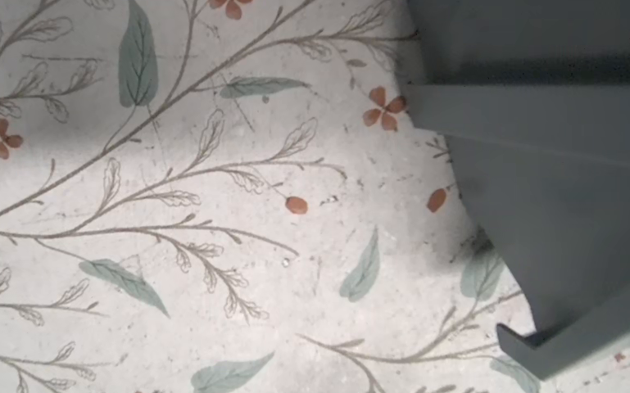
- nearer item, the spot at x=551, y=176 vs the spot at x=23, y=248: spot at x=551, y=176
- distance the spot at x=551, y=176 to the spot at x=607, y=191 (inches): 0.8
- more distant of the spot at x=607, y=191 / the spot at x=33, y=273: spot at x=33, y=273
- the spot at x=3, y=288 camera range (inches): 6.8
